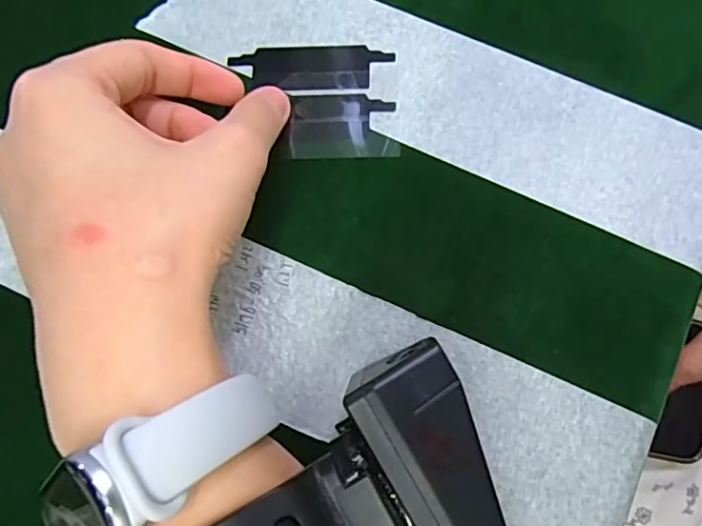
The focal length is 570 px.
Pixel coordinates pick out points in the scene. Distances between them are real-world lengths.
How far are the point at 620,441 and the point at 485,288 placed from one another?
0.066 meters

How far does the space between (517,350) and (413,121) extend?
0.303 feet

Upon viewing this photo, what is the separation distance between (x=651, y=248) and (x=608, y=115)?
53 mm

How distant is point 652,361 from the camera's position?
185 millimetres

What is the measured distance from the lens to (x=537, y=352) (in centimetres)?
18.9

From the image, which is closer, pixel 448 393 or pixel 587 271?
pixel 448 393

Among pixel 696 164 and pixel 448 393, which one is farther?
pixel 696 164

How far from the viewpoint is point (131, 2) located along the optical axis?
0.238 m

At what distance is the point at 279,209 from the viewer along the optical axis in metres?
0.210

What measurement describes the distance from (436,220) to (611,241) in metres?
0.062

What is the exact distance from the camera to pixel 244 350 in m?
0.200

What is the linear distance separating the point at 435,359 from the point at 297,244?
76mm

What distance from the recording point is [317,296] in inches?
7.95

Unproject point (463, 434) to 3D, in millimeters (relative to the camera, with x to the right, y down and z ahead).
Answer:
(30, 46, 149)

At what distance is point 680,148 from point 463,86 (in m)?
0.083

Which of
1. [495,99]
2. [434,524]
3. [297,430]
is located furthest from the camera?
[495,99]

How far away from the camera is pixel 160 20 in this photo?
23.5 cm

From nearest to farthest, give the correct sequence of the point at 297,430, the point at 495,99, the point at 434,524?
1. the point at 434,524
2. the point at 297,430
3. the point at 495,99

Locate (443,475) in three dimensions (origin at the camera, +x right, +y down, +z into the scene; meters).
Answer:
(0.024, 0.055, 0.147)

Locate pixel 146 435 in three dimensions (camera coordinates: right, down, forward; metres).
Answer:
(-0.042, 0.035, 0.119)

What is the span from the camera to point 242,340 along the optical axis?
0.659 ft

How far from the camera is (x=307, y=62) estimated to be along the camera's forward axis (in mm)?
224
